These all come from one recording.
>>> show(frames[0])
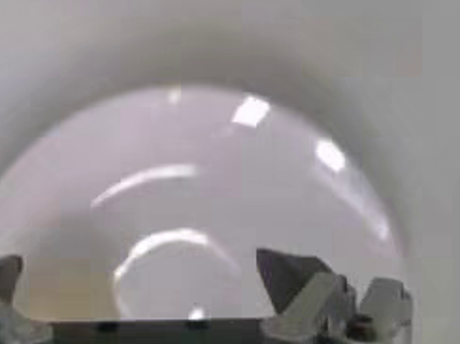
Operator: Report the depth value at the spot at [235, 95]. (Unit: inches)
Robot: The depth is 16.9 inches.
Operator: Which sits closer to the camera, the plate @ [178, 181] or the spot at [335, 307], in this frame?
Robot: The spot at [335, 307], it seems.
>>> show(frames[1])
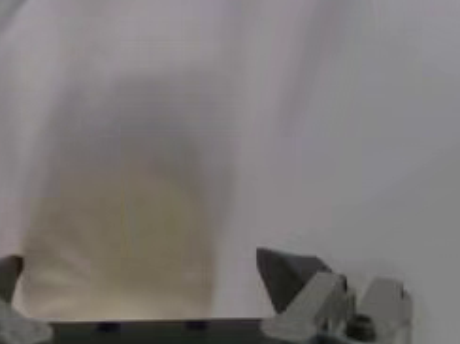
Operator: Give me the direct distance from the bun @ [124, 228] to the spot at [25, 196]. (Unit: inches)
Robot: It comes to 1.7 inches.
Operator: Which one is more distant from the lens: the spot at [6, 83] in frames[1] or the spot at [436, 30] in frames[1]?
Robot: It would be the spot at [436, 30] in frames[1].
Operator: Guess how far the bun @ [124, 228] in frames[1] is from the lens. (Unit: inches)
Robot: Around 10.3 inches.
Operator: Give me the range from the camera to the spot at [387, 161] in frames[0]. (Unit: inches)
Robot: Close to 19.1 inches.
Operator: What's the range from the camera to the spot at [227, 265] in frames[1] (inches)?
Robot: 10.8 inches.
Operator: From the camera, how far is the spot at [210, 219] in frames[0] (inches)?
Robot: 17.5 inches, roughly.
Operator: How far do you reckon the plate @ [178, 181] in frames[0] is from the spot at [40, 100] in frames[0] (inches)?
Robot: Roughly 4.4 inches.
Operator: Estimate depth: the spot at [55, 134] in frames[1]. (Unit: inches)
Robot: Roughly 9.7 inches from the viewpoint.
